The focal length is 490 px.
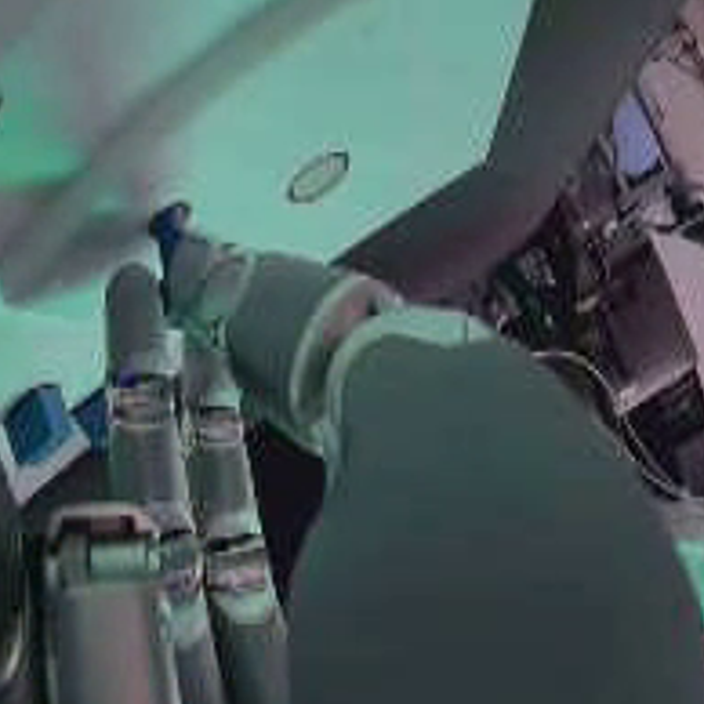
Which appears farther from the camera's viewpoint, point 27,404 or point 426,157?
point 426,157

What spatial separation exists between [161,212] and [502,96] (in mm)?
146

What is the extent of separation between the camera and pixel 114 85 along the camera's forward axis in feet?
0.275

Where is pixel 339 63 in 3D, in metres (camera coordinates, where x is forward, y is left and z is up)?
(0.115, 0.002, 0.057)

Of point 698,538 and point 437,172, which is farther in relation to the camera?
point 698,538

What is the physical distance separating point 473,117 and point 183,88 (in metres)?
0.138

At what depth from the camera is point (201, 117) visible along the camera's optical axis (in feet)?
0.326

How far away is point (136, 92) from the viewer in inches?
3.50

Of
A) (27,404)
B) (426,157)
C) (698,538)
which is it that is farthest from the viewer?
(698,538)

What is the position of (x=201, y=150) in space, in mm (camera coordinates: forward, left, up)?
(109, 34, 38)

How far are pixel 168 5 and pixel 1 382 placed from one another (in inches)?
4.45

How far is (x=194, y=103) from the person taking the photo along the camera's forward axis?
9.7 centimetres

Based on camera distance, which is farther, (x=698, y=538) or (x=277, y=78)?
(x=698, y=538)

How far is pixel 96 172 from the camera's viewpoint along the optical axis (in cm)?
9.6

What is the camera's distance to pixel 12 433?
0.147m

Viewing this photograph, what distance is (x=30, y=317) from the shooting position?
122mm

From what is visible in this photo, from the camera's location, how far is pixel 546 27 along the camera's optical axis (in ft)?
0.532

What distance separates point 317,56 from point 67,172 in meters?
0.059

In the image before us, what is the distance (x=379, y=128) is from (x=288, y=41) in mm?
66

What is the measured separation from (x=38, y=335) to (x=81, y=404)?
0.058 metres

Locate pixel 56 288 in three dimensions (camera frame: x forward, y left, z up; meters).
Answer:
(0.117, 0.078, 0.016)

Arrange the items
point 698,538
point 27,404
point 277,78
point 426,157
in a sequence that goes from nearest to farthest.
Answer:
point 277,78 → point 27,404 → point 426,157 → point 698,538

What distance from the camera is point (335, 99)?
0.128 metres
